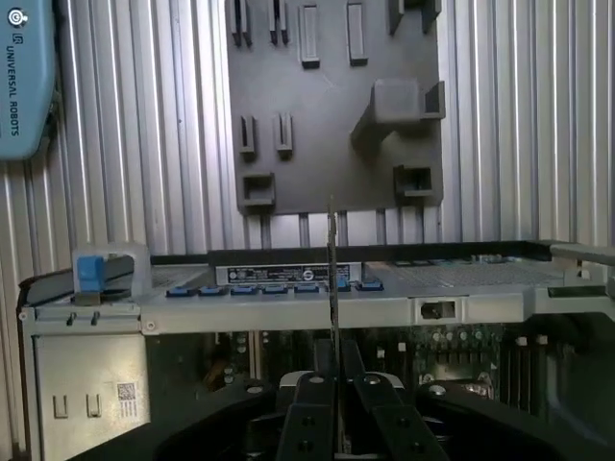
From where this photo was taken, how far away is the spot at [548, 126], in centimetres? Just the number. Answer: 38.2
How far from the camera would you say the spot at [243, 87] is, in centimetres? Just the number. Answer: 37.0
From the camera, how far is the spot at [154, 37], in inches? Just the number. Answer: 14.8
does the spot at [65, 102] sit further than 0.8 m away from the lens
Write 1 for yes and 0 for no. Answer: 0
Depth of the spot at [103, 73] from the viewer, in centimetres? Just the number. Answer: 37.5
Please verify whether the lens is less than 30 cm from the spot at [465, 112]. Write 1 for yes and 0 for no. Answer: 0
